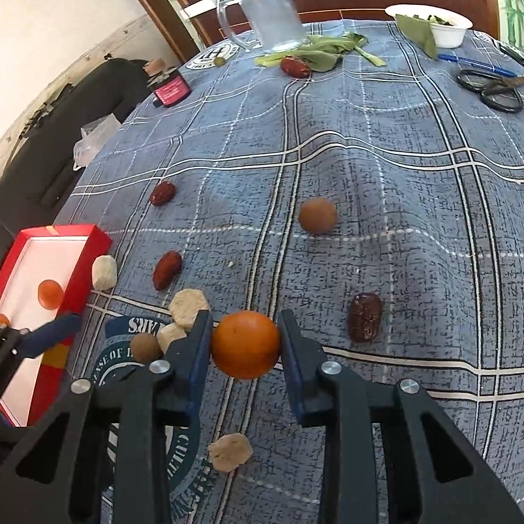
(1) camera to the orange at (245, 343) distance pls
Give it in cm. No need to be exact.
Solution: About 10 cm.
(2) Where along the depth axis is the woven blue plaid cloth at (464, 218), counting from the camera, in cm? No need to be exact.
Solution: About 13 cm.
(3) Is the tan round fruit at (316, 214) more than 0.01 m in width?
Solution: Yes.
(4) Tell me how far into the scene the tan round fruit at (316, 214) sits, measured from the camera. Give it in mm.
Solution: About 158 mm.
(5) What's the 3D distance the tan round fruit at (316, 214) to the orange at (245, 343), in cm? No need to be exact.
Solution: About 9 cm.
